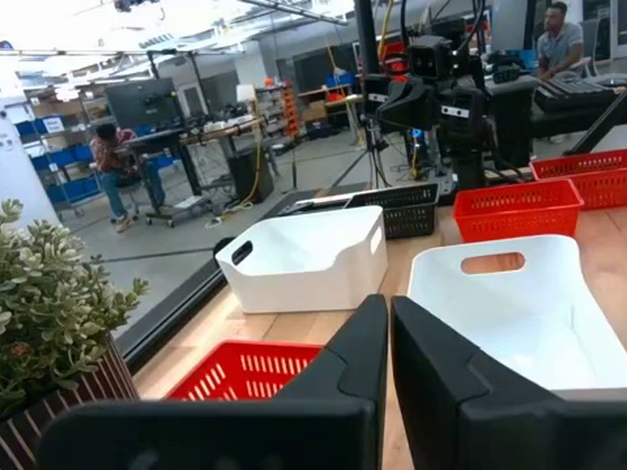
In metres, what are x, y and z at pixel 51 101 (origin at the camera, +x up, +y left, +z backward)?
(1.404, 2.734, -4.666)

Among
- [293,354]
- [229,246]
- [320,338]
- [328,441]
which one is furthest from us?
[229,246]

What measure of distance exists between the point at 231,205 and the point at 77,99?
6.414 feet

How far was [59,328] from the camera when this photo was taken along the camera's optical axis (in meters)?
0.263

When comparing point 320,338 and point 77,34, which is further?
point 77,34

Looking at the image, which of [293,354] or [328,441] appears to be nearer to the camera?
[328,441]

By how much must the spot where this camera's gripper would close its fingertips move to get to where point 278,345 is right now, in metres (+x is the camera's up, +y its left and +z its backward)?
(-0.069, 0.047, -0.236)

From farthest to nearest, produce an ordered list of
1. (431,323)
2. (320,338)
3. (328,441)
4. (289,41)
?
1. (289,41)
2. (320,338)
3. (431,323)
4. (328,441)

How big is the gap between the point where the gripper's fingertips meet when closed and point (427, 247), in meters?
0.509

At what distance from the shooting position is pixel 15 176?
15.182 feet

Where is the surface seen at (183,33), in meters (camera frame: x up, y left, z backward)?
(2.077, 1.326, -4.478)

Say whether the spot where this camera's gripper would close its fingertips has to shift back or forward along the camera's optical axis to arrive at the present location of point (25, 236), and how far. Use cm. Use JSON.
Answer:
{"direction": "forward", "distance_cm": 17.2}

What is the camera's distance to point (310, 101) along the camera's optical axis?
452.4 cm

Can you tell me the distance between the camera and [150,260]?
150.59 inches

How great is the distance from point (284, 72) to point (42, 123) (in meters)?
2.604

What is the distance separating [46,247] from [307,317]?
294 millimetres

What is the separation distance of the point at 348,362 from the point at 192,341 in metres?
0.486

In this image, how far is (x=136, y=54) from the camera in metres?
4.547

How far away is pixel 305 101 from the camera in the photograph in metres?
4.532

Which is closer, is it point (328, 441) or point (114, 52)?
point (328, 441)

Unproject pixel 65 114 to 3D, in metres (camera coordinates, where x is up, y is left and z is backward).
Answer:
(1.281, 2.614, -4.709)

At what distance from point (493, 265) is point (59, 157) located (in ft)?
17.331

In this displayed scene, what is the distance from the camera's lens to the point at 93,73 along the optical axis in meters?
4.629

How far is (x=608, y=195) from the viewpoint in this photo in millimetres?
566

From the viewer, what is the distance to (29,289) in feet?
0.854

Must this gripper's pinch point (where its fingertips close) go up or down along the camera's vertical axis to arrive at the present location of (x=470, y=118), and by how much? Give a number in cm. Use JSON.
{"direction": "up", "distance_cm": 20.3}

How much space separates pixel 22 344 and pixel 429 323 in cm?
25.8
